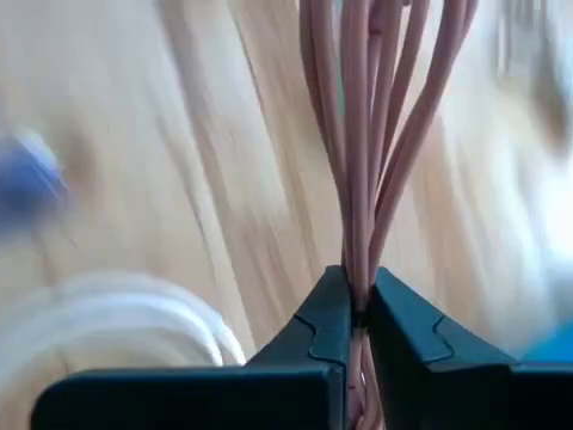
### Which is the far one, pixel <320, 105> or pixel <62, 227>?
Pixel <62, 227>.

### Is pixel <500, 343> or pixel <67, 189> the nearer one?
Pixel <67, 189>.

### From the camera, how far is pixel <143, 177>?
241 millimetres.

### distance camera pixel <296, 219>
256 millimetres.

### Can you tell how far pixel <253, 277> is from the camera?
245 millimetres.

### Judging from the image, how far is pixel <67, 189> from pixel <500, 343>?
306 millimetres.

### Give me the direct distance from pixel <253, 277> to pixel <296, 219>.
47 millimetres.

